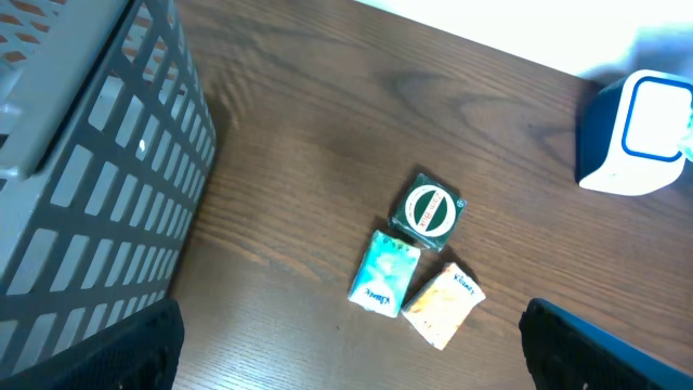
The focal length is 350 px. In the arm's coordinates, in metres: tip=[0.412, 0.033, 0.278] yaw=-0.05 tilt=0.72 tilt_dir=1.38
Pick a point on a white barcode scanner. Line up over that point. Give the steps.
White barcode scanner: at (633, 133)
Going straight down, the gripper lands at: (313, 296)
Error right in the image: about 0.332 m
Error up in the image: about 0.170 m
Image right, in the arm's axes = (cos(yaw), sin(yaw)) = (cos(-0.05), sin(-0.05)) = (0.999, -0.050)
Image up, in the arm's axes = (-sin(yaw), cos(yaw)) = (0.050, 0.999)
Move = error right * image right + error up * image up = 0.332 * (0.999, -0.050) + 0.170 * (0.050, 0.999) = (0.340, 0.153) m
New position = tip + move = (0.412, 0.033) + (0.340, 0.153) = (0.752, 0.186) m
Distance to move = sqrt(0.340^2 + 0.153^2) = 0.373 m
Lined up to begin with (within 0.02 m)? 0.373 >= 0.02, so no
